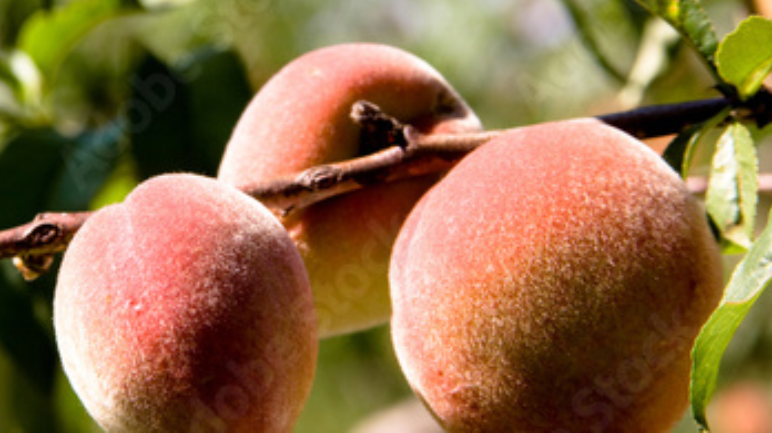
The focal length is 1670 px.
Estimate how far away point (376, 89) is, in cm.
38.2
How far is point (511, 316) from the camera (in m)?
0.321
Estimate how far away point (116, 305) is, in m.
0.322
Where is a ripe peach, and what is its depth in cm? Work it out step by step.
Position in the image: (555, 285)
Edges: (402, 367), (699, 207)
Span in pixels = √((699 − 402)² + (367 − 207)²) = 337 px
Real span ≈ 6.6 cm
Distance from the camera = focal length × real span ÷ span in pixels = 1670 × 6.6 ÷ 337 = 32.7 cm
